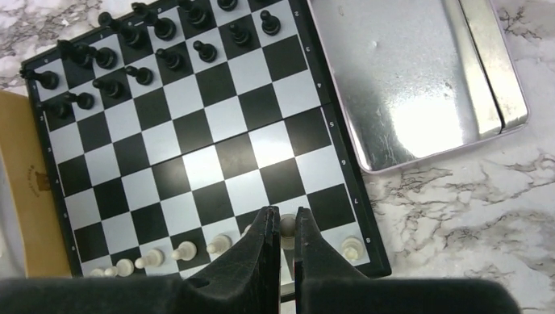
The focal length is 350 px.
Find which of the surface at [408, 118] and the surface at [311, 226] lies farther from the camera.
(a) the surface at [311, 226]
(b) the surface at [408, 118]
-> b
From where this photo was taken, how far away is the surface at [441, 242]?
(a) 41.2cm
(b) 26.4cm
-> b
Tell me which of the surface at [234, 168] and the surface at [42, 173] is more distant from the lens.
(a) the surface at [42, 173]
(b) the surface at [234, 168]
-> a
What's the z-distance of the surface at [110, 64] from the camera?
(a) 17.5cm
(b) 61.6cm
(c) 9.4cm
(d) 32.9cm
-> d
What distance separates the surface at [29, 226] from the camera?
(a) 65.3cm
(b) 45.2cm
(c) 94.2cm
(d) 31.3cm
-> d
